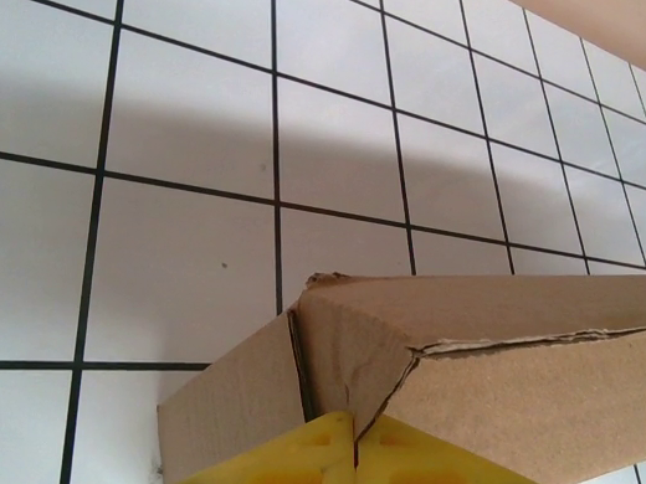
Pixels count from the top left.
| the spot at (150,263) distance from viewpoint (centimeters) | 25.8 |
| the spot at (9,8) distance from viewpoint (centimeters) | 27.3 |
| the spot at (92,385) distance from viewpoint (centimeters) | 22.5 |
